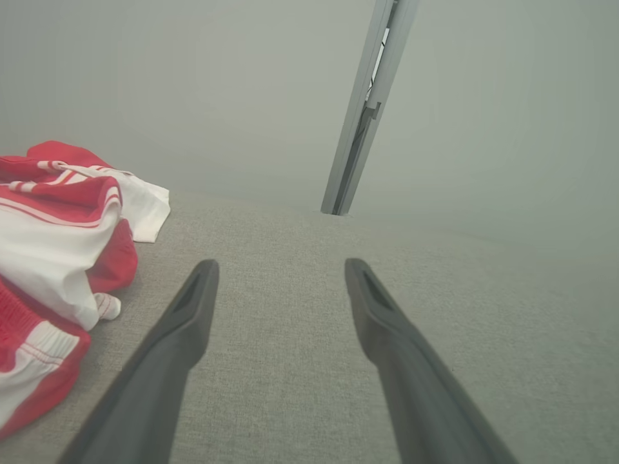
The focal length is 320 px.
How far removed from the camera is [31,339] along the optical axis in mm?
145

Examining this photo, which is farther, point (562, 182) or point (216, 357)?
point (562, 182)

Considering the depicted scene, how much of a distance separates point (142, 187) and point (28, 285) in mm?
193

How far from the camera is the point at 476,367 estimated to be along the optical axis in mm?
254

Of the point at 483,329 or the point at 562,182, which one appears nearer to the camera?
the point at 483,329

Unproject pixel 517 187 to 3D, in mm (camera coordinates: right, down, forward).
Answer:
(491, -104, 777)

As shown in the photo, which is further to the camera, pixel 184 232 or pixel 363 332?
pixel 184 232

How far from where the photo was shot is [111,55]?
0.580 metres

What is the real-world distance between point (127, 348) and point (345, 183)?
0.630 m

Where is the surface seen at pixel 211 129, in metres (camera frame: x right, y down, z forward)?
(-0.209, -0.218, 0.664)

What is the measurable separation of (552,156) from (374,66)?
462 mm

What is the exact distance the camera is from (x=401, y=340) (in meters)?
0.072

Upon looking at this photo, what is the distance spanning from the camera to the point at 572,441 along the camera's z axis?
0.706 ft

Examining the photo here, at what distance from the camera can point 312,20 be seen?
58.2cm

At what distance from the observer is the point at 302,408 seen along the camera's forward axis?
0.193m

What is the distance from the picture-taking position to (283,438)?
17.6 centimetres

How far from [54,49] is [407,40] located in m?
0.676

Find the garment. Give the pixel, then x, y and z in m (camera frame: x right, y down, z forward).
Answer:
(15, 258), at (-0.165, 0.014, 0.161)
